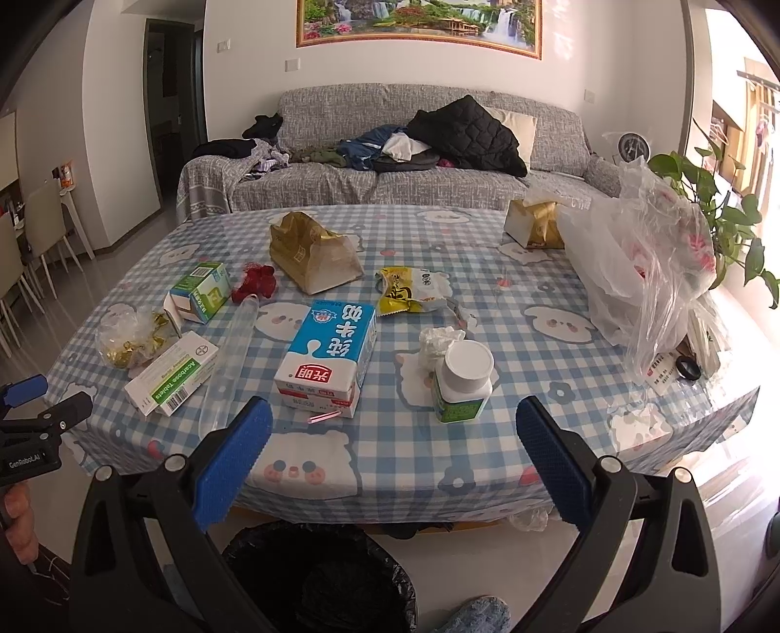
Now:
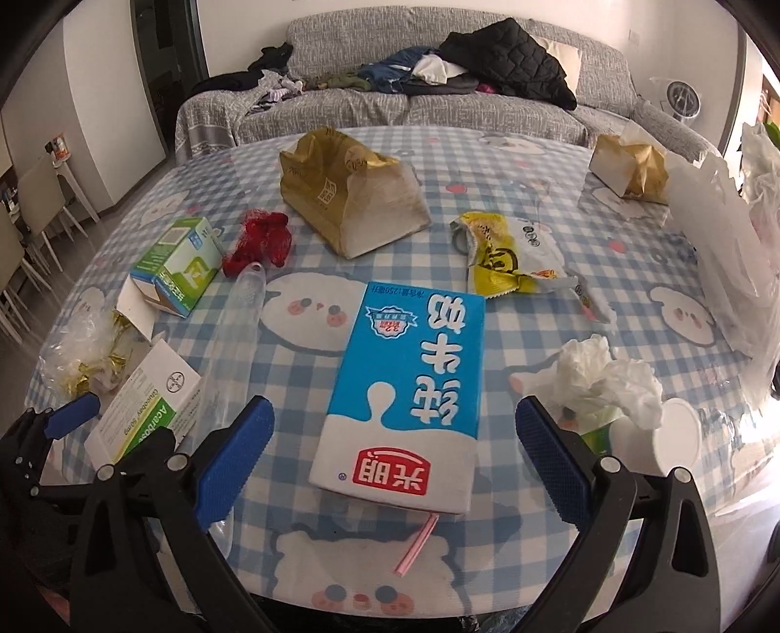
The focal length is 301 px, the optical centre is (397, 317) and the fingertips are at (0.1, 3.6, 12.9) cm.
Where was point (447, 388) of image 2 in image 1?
[345, 342]
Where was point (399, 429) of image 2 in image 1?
[320, 357]
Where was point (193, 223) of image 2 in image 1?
[214, 265]
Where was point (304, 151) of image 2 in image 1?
[287, 226]
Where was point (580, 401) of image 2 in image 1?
[431, 361]
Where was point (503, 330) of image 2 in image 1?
[396, 332]
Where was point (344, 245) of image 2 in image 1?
[307, 287]
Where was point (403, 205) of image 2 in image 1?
[344, 262]
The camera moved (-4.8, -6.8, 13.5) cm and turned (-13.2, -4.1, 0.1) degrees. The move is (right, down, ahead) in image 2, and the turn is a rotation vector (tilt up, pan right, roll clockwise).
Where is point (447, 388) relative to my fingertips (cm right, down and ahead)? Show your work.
In image 1: (345, 342)
Lens distortion: small
Without the rotation = (345, 342) rotated by (13.2, 4.1, -0.1) degrees = (367, 272)
Disparity in y = 272 − 388 = -116 px
Pixels from centre = 272 − 317 = -45 px
Depth = (focal length × move down − pixels from centre × move ahead) / disparity = (301 × (-6.8) − (-45) × 13.5) / (-116) = (-2046.8 − (-607.5)) / (-116) = -1439.3 / (-116) = 12.4 cm
Right of the camera = (x − centre x) × depth / focal length = (447 − 397) × 12.4 / 301 = 2.1 cm
Down from the camera = (y − centre y) × depth / focal length = (388 − 317) × 12.4 / 301 = 2.9 cm
Offset = (right, down, depth) − fingertips = (2.1, 2.9, 12.4) − (0.1, 3.6, 12.9) = (2.0, -0.7, -0.5) cm
Would the fingertips close on that exact spot? yes
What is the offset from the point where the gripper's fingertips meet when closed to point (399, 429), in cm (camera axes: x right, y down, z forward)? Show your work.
In image 1: (320, 357)
Lens distortion: small
Without the rotation = (320, 357) rotated by (13.2, 4.1, -0.1) degrees = (343, 287)
Disparity in y = 287 − 429 = -142 px
Pixels from centre = 287 − 317 = -30 px
Depth = (focal length × move down − pixels from centre × move ahead) / disparity = (301 × (-6.8) − (-30) × 13.5) / (-142) = (-2046.8 − (-405)) / (-142) = -1641.8 / (-142) = 11.6 cm
Right of the camera ≈ 0.1 cm
Down from the camera ≈ 4.5 cm
Offset = (right, down, depth) − fingertips = (0.1, 4.5, 11.6) − (0.1, 3.6, 12.9) = (0.0, 0.9, -1.3) cm
Would the fingertips close on that exact spot? yes
